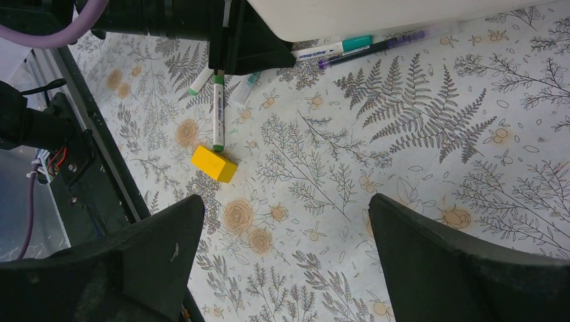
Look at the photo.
1. The yellow block at [210, 162], length end to end in mm? Digits only.
56
2. Can you tell whether the yellow block at [210, 162] is broader than 60 mm?
nope
3. Estimate how far from the lens the marker at [353, 43] is. In mm, please. Digits only.
318
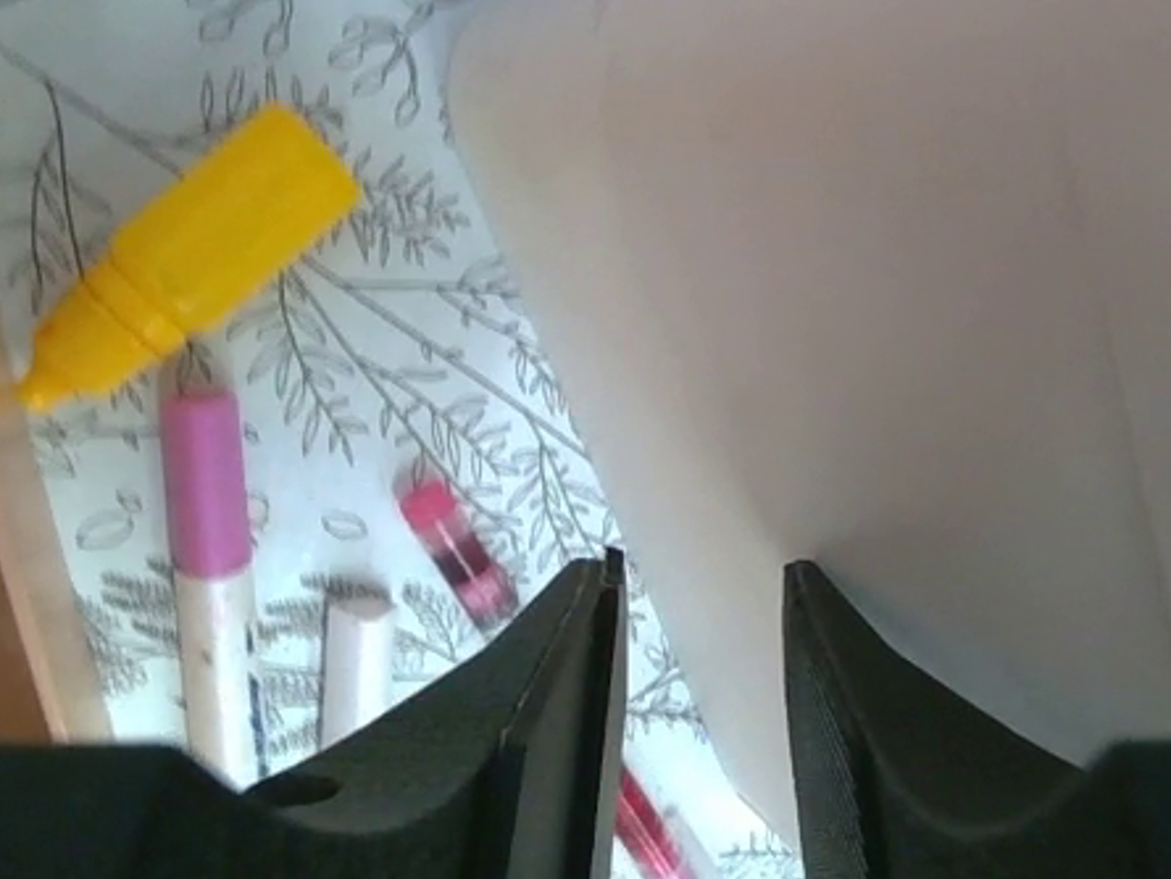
4. The yellow bottle at [261, 198], length end to end in mm? Digits only.
60
5. Can you tell whether the yellow bottle at [261, 198] is broader than 40 mm?
nope
6. Estimate how far from the lens the yellow bottle at [261, 198] is. In mm, please. Digits only.
176
